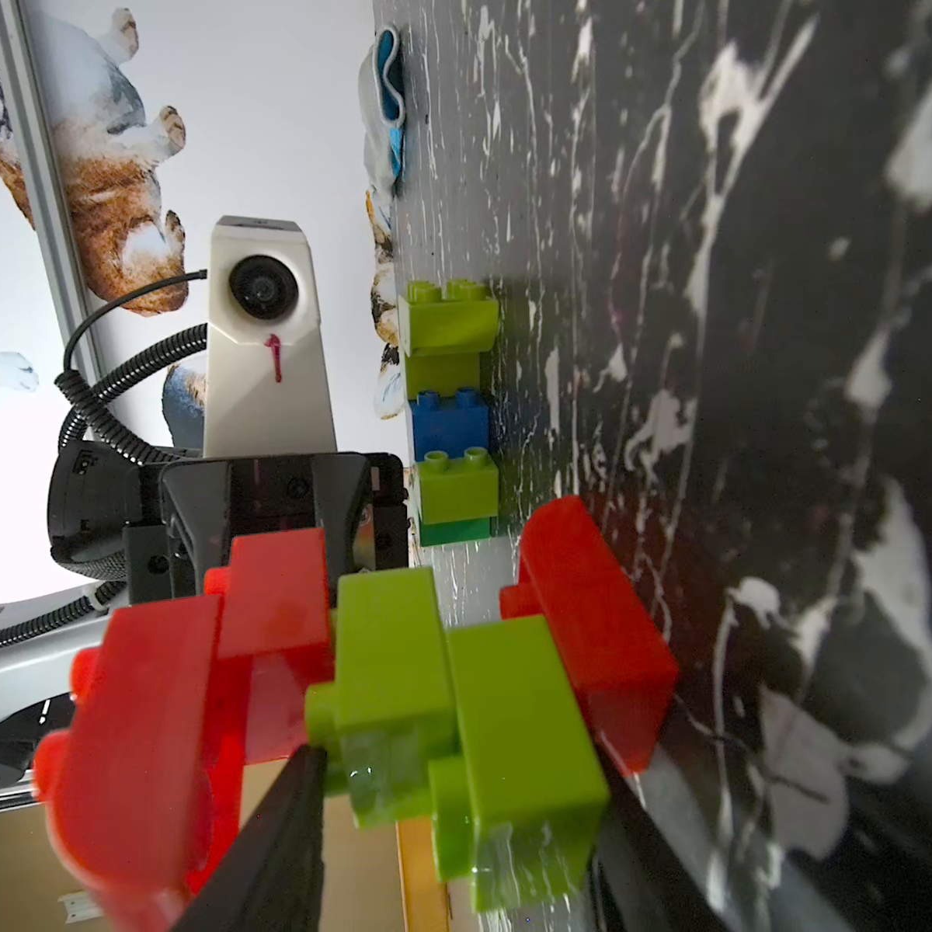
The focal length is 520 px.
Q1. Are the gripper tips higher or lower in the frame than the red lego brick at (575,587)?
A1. lower

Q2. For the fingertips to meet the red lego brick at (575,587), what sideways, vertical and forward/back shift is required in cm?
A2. right 2, up 3, forward 2

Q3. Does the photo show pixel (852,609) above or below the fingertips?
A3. above

